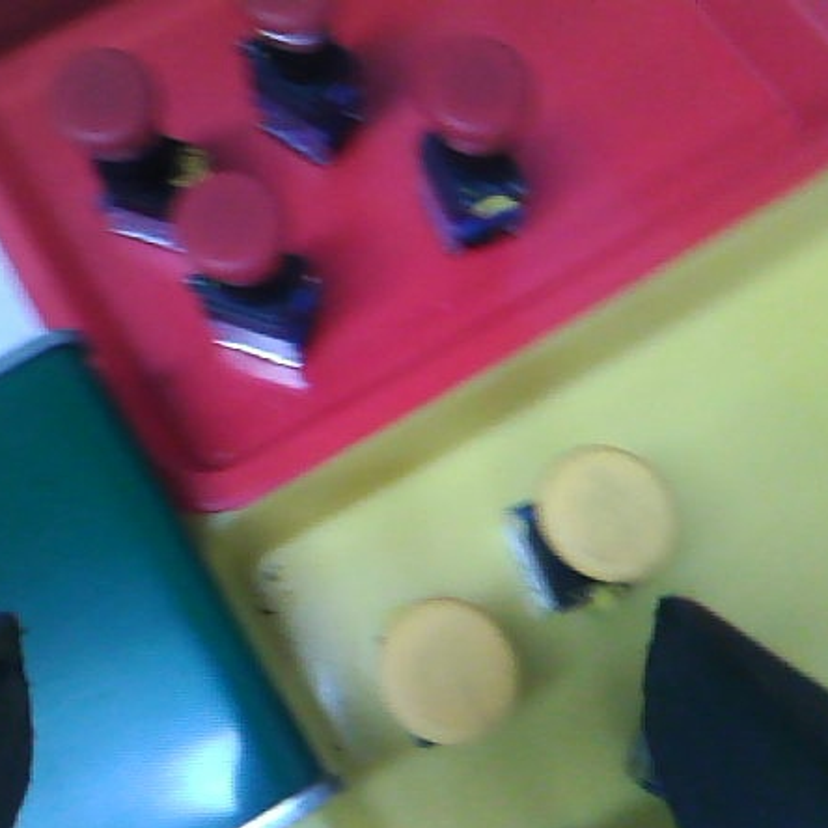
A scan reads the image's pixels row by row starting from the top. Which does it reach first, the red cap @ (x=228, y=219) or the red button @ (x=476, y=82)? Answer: The red button.
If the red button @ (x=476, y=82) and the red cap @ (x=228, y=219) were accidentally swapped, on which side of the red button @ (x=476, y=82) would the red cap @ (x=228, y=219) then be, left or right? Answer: Right.
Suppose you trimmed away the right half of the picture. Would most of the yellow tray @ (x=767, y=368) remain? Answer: No.
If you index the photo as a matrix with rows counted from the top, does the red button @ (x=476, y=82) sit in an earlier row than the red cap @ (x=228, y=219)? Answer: Yes.
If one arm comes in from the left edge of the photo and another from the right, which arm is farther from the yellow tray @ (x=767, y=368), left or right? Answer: Left.
